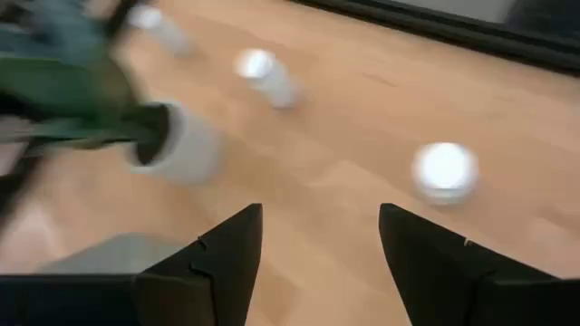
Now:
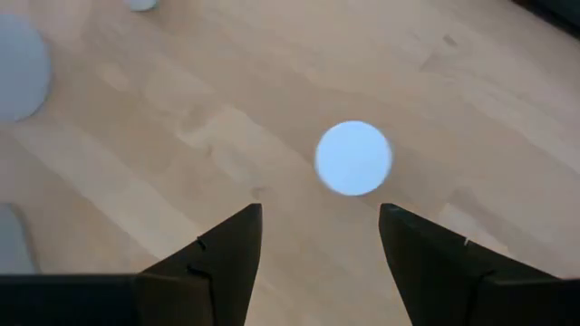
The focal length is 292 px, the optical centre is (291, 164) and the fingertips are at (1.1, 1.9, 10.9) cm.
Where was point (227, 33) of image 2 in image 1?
[341, 115]
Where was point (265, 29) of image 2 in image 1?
[368, 109]
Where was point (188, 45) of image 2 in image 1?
[315, 125]
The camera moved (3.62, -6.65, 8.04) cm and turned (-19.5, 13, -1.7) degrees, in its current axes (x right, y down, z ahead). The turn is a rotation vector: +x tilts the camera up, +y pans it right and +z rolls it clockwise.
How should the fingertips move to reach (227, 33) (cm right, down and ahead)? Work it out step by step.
In image 1: (341, 115)
Lens distortion: small
With the camera's turn undone = (341, 115) rotated by (19.5, -13, 1.7) degrees = (279, 4)
Shift in x = 279 - 227 = 52 px
Pixels from centre = 279 - 291 = -12 px
Depth = (focal length × move right - pixels from centre × move ahead) / shift = (292 × 3.62 - (-12) × 8.04) / 52 = (1057.04 - (-96.48)) / 52 = 1153.52 / 52 = 22.2 cm
Right of the camera = (x - centre x) × depth / focal length = (227 - 291) × 22.2 / 292 = -4.9 cm
Down from the camera = (y - centre y) × depth / focal length = (33 - 164) × 22.2 / 292 = -10.0 cm
From the fingertips = (right, down, depth) - fingertips = (-4.9, -10.0, 22.2) - (1.1, 1.9, 10.9) = (-6.0, -11.9, 11.3) cm
Would the fingertips close on that exact spot? no
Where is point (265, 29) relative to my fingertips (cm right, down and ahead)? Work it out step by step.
In image 1: (368, 109)
Lens distortion: small
With the camera's turn undone = (368, 109) rotated by (19.5, -13, 1.7) degrees = (308, 0)
Shift in x = 308 - 265 = 43 px
Pixels from centre = 308 - 291 = 17 px
Depth = (focal length × move right - pixels from centre × move ahead) / shift = (292 × 3.62 - 17 × 8.04) / 43 = (1057.04 - 136.68) / 43 = 920.36 / 43 = 21.4 cm
Right of the camera = (x - centre x) × depth / focal length = (265 - 291) × 21.4 / 292 = -1.9 cm
Down from the camera = (y - centre y) × depth / focal length = (29 - 164) × 21.4 / 292 = -9.9 cm
From the fingertips = (right, down, depth) - fingertips = (-1.9, -9.9, 21.4) - (1.1, 1.9, 10.9) = (-3.0, -11.8, 10.5) cm
Would the fingertips close on that exact spot? no
